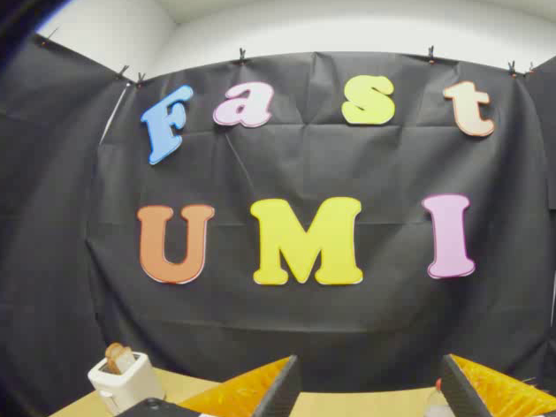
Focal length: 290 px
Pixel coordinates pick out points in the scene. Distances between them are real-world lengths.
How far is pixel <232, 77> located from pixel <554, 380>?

I get 1.870 meters.

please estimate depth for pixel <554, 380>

That's 0.437 meters.

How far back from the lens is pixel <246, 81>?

Maybe 1.073 meters.

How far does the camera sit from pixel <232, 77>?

Around 1.092 meters.

